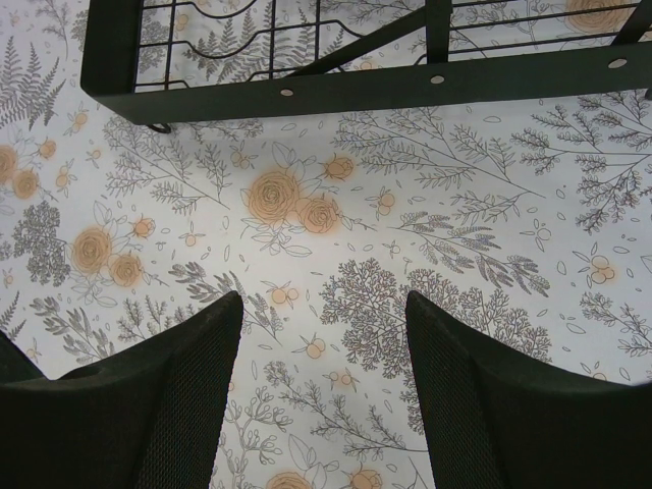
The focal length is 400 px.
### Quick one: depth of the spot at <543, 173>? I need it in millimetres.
267

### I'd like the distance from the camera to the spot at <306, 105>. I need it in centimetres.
27.8

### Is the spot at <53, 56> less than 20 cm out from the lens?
nope

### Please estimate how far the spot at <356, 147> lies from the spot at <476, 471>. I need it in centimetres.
25.5

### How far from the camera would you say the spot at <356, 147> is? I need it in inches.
11.9

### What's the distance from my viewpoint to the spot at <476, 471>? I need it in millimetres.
78

